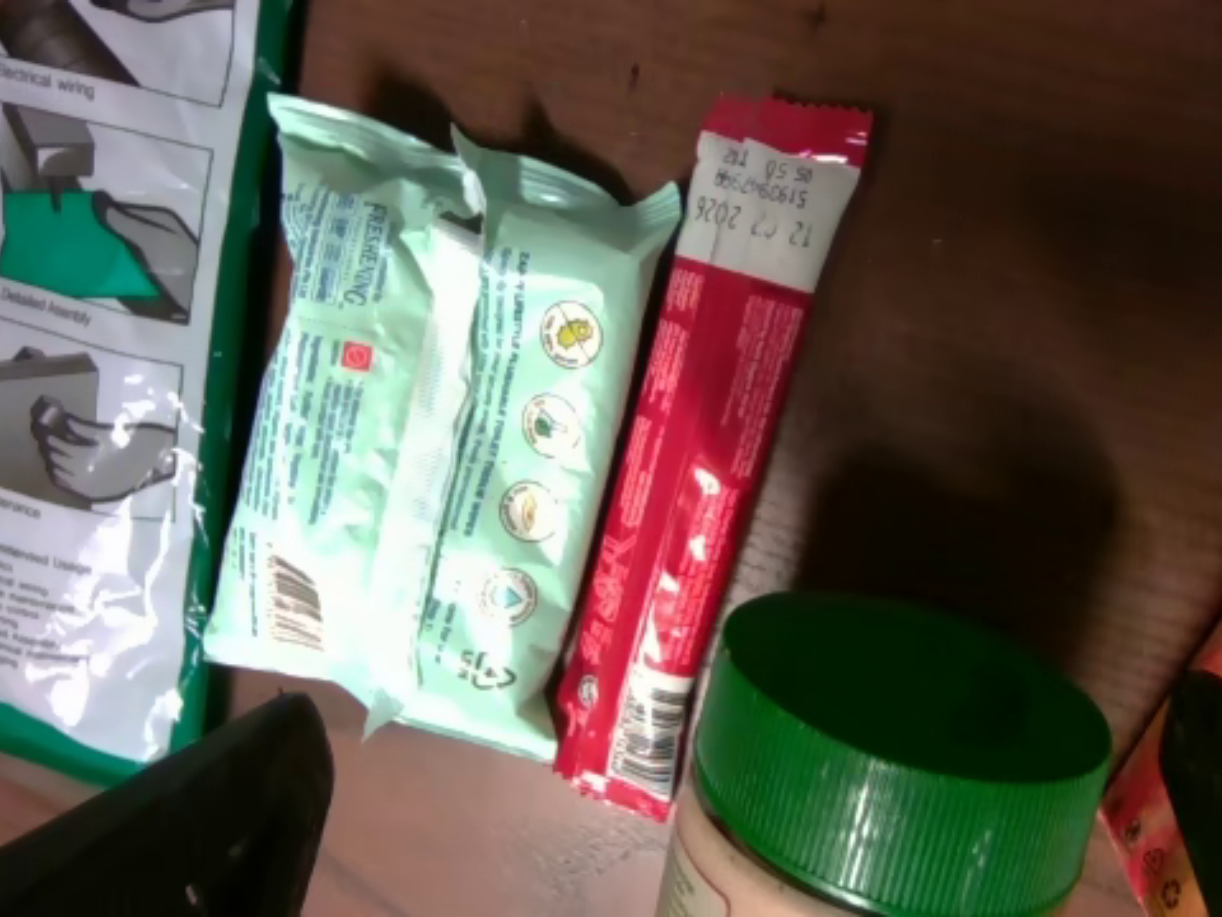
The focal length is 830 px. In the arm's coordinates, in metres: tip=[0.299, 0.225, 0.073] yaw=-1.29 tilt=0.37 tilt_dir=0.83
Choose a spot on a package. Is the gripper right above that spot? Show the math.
Package: pixel (777, 149)
Going straight down, the gripper lands at: (772, 656)
Error right in the picture ≈ -0.005 m
Error up in the picture ≈ 0.086 m
Picture right, in the arm's axes = (cos(yaw), sin(yaw)) = (cos(-1.29), sin(-1.29)) = (0.277, -0.961)
Picture up, in the arm's axes = (-sin(yaw), cos(yaw)) = (0.961, 0.277)
Move = error right × picture right + error up × picture up = -0.005 × (0.277, -0.961) + 0.086 × (0.961, 0.277) = (0.081, 0.029) m
Goal = tip + move = (0.299, 0.225) + (0.081, 0.029) = (0.380, 0.254) m
Length of the move = √(0.081² + 0.029²) = 0.086 m
Lined up (within 0.02 m)? 0.086 ≥ 0.02, so no
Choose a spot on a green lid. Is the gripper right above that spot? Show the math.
Green lid: pixel (902, 750)
Going straight down, the gripper lands at: (772, 656)
Error right in the picture ≈ 0.021 m
Error up in the picture ≈ -0.007 m
Picture right, in the arm's axes = (cos(yaw), sin(yaw)) = (cos(-1.29), sin(-1.29)) = (0.277, -0.961)
Picture up, in the arm's axes = (-sin(yaw), cos(yaw)) = (0.961, 0.277)
Move = error right × picture right + error up × picture up = 0.021 × (0.277, -0.961) + (-0.007) × (0.961, 0.277) = (-0.001, -0.022) m
Goal = tip + move = (0.299, 0.225) + (-0.001, -0.022) = (0.298, 0.203) m
Length of the move = √((-0.001)² + (-0.022)²) = 0.022 m
Lined up (within 0.02 m)? 0.022 ≥ 0.02, so no
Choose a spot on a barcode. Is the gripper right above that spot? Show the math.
Barcode: pixel (296, 607)
Going straight down, the gripper lands at: (772, 656)
Error right in the picture ≈ -0.106 m
Error up in the picture ≈ -0.007 m, after correcting for the viewing angle (in raw pixels, the point is above the landing spot)
Picture right, in the arm's axes = (cos(yaw), sin(yaw)) = (cos(-1.29), sin(-1.29)) = (0.277, -0.961)
Picture up, in the arm's axes = (-sin(yaw), cos(yaw)) = (0.961, 0.277)
Move = error right × picture right + error up × picture up = -0.106 × (0.277, -0.961) + (-0.007) × (0.961, 0.277) = (-0.036, 0.100) m
Goal = tip + move = (0.299, 0.225) + (-0.036, 0.100) = (0.263, 0.325) m
Length of the move = √((-0.036)² + 0.100²) = 0.106 m
Lined up (within 0.02 m)? 0.106 ≥ 0.02, so no
